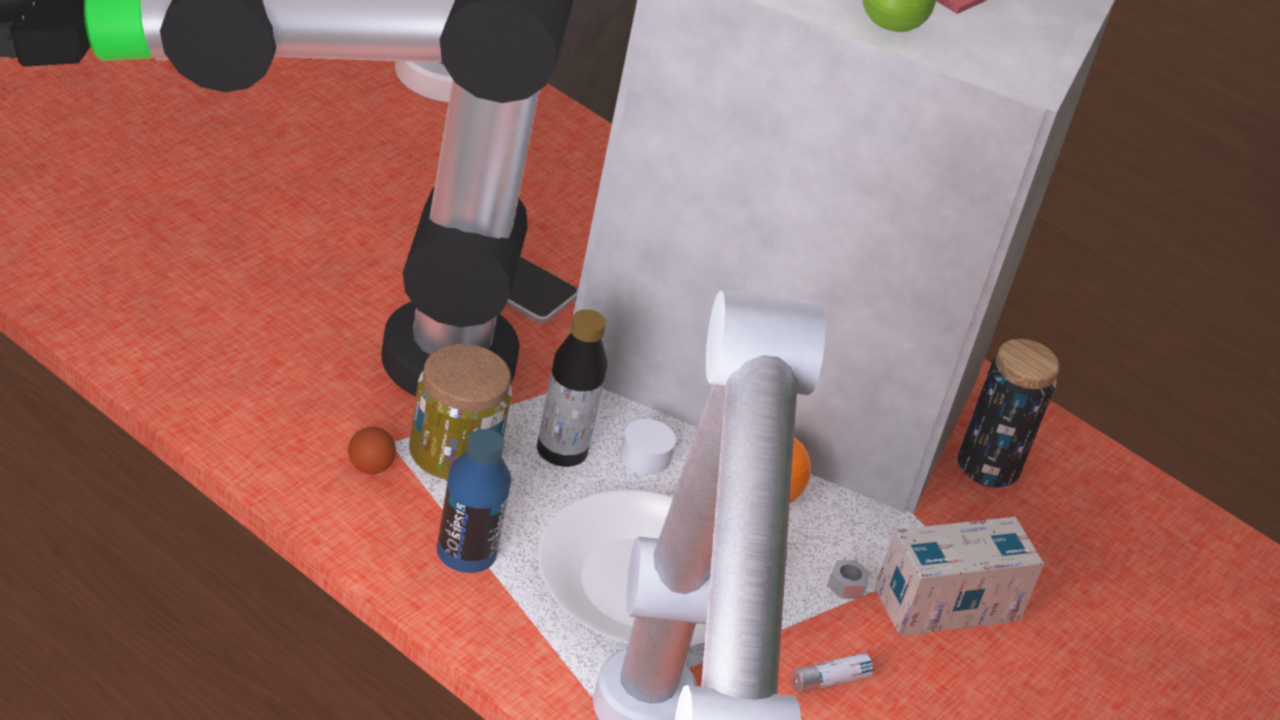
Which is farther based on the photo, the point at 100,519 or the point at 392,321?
the point at 100,519

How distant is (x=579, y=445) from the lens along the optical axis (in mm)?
2017

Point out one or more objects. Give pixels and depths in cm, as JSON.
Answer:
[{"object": "nut", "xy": [846, 585], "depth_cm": 195.2}, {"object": "bottle", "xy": [574, 392], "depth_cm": 197.2}]

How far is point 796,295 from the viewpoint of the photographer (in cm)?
197.4

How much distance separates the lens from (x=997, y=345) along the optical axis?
3.843 meters

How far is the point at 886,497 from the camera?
206.3cm

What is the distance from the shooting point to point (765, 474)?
1412 mm

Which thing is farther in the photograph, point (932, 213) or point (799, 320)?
point (932, 213)

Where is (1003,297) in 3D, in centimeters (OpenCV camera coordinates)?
(34.8, -6.0, 210.5)

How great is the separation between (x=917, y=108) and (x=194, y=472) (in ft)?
2.333

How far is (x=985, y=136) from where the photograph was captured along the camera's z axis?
1811mm

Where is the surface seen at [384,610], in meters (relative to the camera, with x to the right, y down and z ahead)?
(-0.216, 0.211, 1.856)

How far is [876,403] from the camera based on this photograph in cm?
200.7

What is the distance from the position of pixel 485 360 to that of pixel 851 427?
0.346 meters

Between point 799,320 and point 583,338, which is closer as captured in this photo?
point 799,320

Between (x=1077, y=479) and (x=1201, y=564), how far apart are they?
0.145 metres

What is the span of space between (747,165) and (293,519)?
0.502 m

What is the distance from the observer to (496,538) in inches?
74.61
